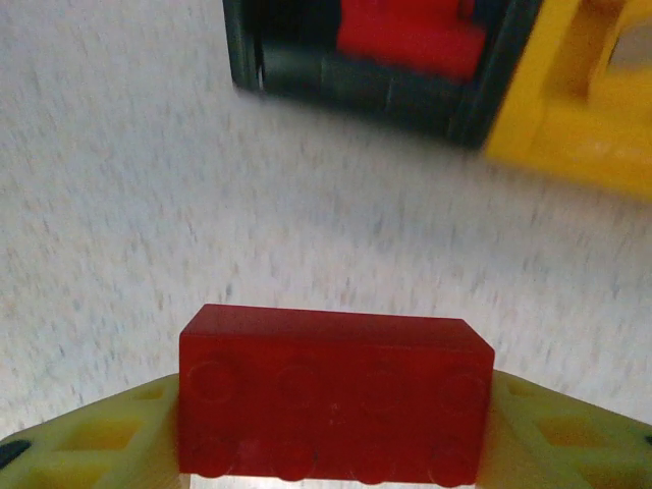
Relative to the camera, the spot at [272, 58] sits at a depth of 17.8 cm.
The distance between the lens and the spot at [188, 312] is 21.7 cm.
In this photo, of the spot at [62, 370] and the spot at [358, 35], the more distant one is the spot at [62, 370].
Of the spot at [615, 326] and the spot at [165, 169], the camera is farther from the spot at [165, 169].
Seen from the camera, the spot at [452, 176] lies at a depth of 20.0 cm.
